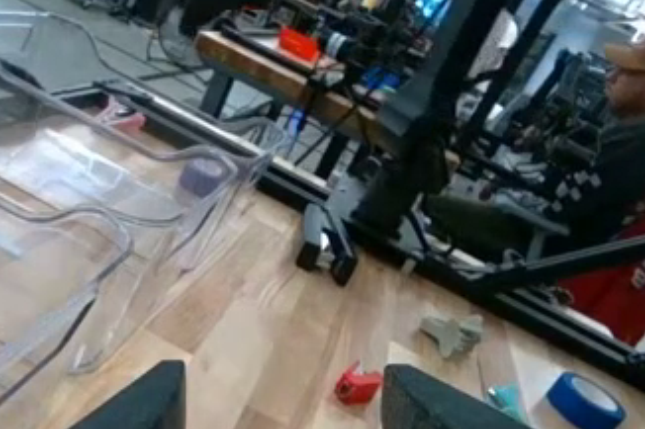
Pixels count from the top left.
Looking down the gripper's axis, how far ahead of the tips is the small red staple remover?
(A) 6 in
(B) 12 in
(C) 9 in
(B) 12 in
How far should the hand move laterally to line up with the small red staple remover?
(A) left: 3 in
(B) right: 3 in
(B) right: 3 in
